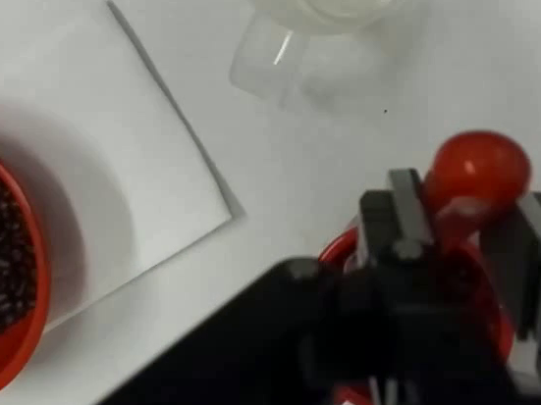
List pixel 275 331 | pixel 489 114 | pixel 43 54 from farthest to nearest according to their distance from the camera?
1. pixel 43 54
2. pixel 489 114
3. pixel 275 331

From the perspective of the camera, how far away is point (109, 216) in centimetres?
41.5

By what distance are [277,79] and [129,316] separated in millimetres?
162

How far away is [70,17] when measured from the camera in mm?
405

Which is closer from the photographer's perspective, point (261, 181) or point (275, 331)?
point (275, 331)

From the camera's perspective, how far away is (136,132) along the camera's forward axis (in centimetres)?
40.5

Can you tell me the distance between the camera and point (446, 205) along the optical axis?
6.15 inches

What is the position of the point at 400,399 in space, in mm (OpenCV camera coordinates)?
(18, 27, 102)

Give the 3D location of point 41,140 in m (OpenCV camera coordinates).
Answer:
(-0.129, -0.036, 0.417)

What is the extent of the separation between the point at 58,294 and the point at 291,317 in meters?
0.34

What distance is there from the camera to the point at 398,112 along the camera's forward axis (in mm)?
375

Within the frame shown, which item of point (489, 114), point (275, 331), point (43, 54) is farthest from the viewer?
point (43, 54)

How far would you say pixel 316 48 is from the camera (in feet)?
1.24

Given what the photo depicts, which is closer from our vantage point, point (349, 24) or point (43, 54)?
point (349, 24)

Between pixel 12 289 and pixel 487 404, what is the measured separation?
37.0cm

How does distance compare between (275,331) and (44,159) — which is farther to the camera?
(44,159)

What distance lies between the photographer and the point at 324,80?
1.248 feet

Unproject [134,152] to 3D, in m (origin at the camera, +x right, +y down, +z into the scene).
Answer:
(-0.076, -0.028, 0.407)

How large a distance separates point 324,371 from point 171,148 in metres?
0.29

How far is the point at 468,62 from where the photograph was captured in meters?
0.36

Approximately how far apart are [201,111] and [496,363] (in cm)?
32.0

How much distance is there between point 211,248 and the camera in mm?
412

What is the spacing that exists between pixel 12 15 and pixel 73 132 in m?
0.08
